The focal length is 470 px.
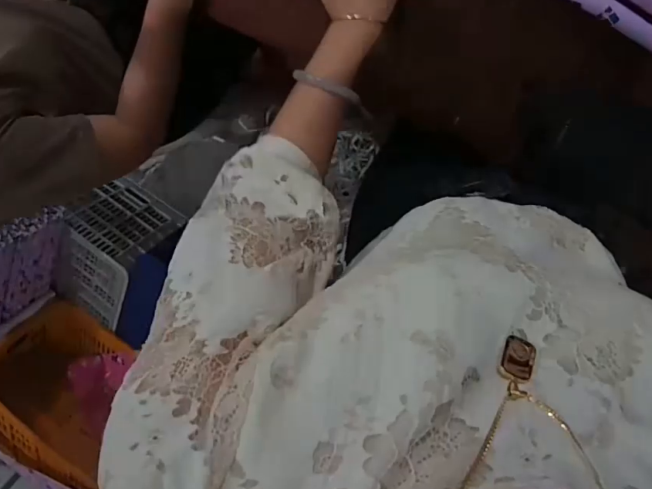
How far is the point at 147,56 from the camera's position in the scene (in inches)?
20.99

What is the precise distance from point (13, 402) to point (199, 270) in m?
1.391

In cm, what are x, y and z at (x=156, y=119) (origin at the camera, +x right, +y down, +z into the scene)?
(-23.6, -16.6, 60.7)

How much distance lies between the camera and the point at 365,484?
0.163m

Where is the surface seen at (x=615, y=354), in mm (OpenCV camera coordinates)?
(150, 63, 211)

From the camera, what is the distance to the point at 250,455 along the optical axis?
0.573ft

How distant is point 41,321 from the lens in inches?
49.96

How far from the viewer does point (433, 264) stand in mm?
255

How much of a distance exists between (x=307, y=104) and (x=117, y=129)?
29.6 centimetres

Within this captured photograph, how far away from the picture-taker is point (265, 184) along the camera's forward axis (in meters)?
0.372

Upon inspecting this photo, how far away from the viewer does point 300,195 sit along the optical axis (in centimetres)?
36.8

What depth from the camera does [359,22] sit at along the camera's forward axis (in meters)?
0.411

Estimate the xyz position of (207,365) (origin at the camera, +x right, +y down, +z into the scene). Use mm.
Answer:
(-57, 59, 219)

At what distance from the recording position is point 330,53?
15.97 inches
